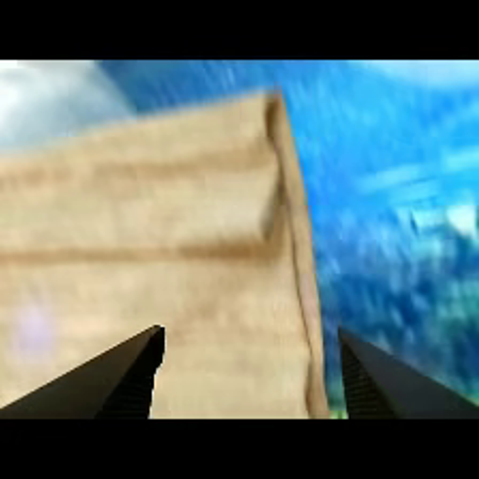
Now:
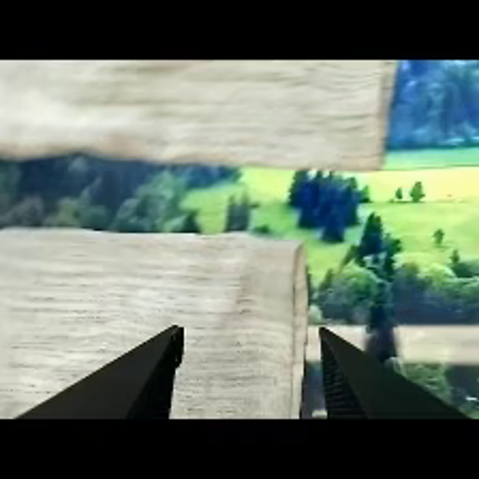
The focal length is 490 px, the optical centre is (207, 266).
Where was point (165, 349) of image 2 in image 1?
on the gripper
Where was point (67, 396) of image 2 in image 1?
on the gripper
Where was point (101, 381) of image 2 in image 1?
on the gripper
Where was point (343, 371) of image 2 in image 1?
on the gripper
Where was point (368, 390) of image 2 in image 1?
on the gripper
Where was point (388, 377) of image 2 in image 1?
on the gripper
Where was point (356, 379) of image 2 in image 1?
on the gripper
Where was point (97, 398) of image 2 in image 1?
on the gripper
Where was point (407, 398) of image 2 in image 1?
on the gripper
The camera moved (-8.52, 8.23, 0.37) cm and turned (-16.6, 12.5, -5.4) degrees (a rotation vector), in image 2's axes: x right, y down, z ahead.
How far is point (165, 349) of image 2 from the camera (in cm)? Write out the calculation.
Match in image 1: it moves with the camera, so can't triangulate
Estimated depth: about 14.3 cm
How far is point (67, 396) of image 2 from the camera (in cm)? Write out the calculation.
Match in image 1: it moves with the camera, so can't triangulate
Estimated depth: about 11.2 cm
